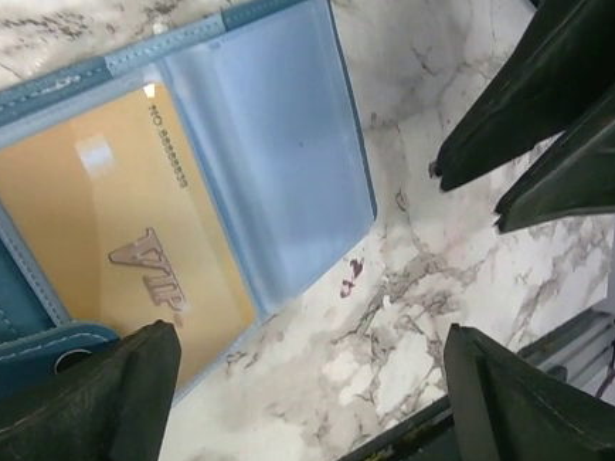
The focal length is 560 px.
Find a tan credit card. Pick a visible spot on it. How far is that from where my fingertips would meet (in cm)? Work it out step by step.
Where the fingertips would meet: pixel (309, 338), depth ≈ 14.9 cm
Tan credit card: pixel (105, 197), depth ≈ 14.7 cm
Ahead = object depth − fingertip depth = 14.7 − 14.9 = -0.2 cm
Right of the fingertips ≈ -5.4 cm
Down from the fingertips ≈ -3.7 cm
Distance = √(ahead² + right² + down²) = √((-0.2)² + (-5.4)² + (-3.7)²) = 6.5 cm
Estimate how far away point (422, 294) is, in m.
0.310
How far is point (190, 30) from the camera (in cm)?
16.4
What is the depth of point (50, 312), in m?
0.140
